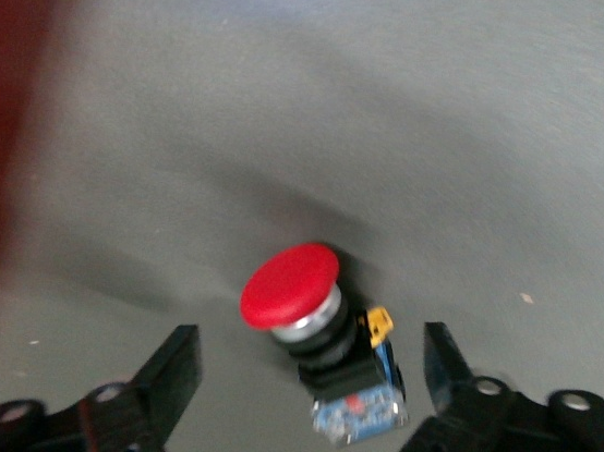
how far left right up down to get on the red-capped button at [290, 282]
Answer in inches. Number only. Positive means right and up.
(-0.3, 1.4)
